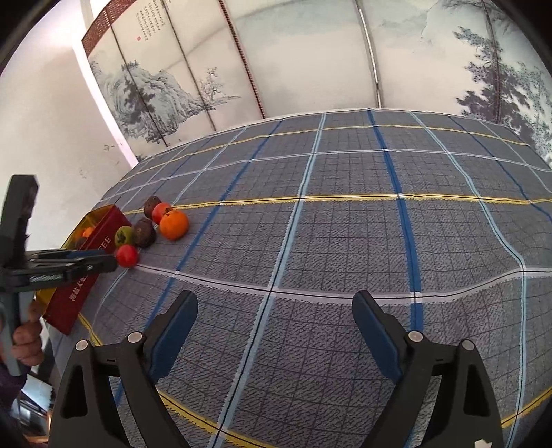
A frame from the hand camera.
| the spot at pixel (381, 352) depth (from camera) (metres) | 0.068 |
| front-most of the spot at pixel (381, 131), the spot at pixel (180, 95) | spot at pixel (381, 131) |
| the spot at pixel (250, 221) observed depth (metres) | 0.220 |
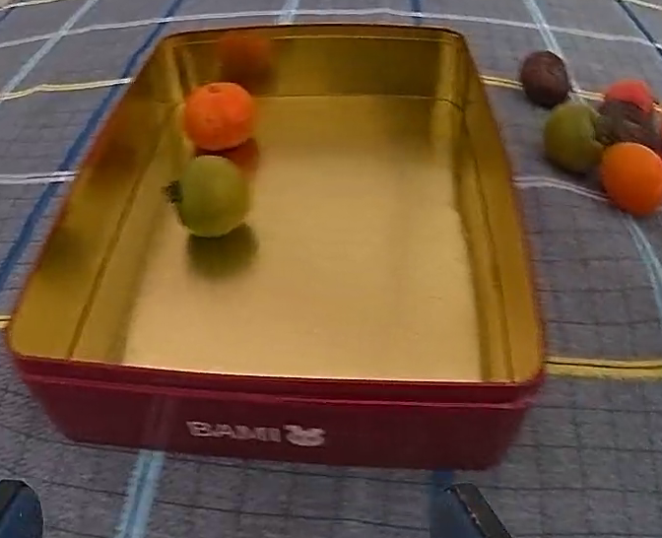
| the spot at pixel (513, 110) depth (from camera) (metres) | 0.351 |
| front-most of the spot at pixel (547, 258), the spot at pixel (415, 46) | spot at pixel (547, 258) |
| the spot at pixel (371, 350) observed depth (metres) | 0.232 |
